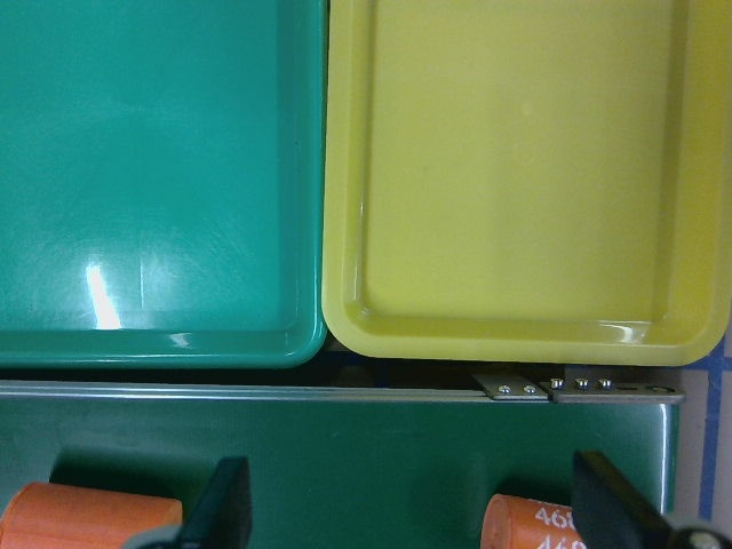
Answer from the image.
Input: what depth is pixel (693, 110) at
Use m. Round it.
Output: Roughly 0.35m
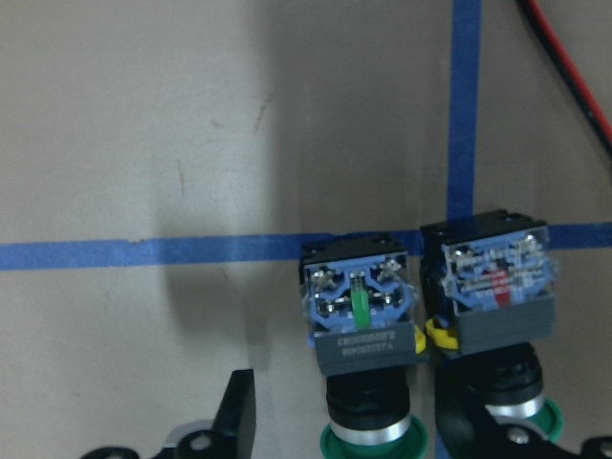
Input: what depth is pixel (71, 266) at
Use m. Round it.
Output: Roughly 0.16m
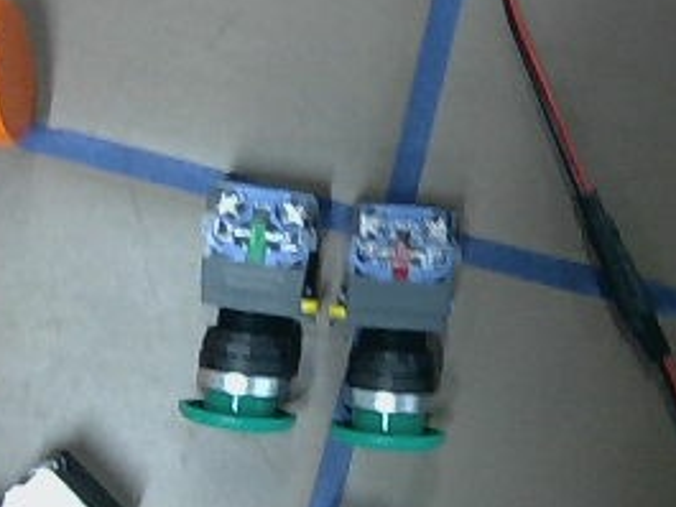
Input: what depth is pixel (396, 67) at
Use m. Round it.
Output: Roughly 0.40m
